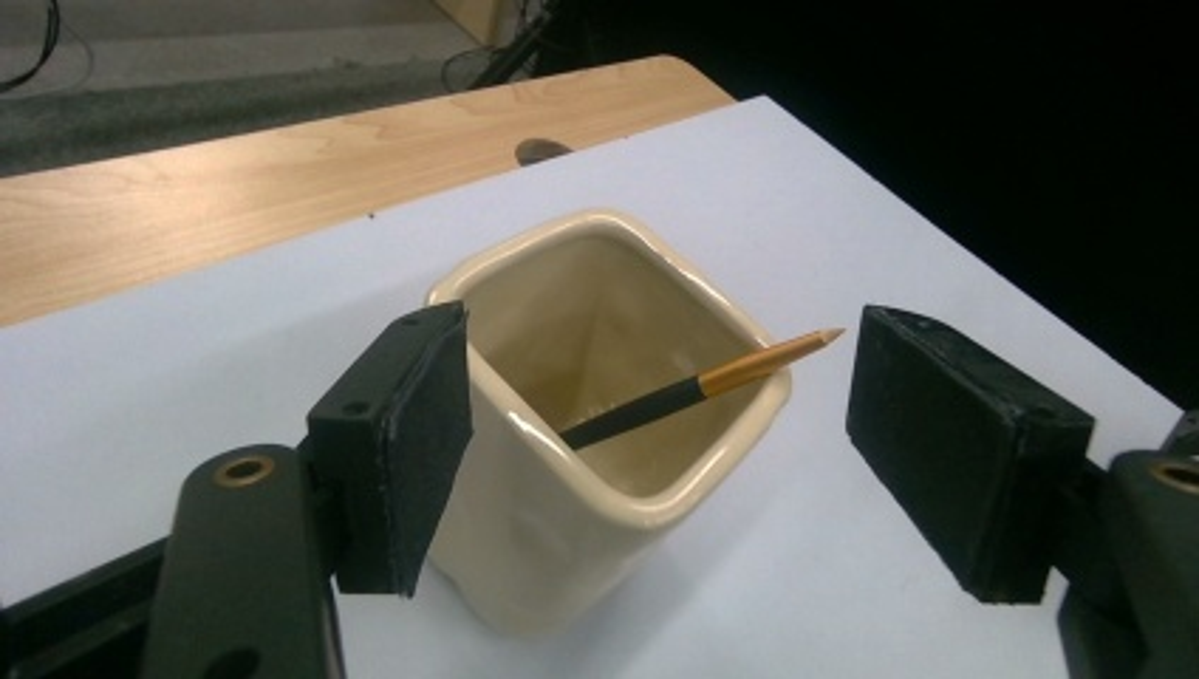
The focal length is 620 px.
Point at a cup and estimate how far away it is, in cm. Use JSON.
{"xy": [600, 318], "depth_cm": 21.1}
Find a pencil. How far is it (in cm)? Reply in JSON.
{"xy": [747, 369], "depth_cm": 16.1}
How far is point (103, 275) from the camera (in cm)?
26.2
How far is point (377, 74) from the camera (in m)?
1.59
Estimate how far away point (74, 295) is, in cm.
25.1
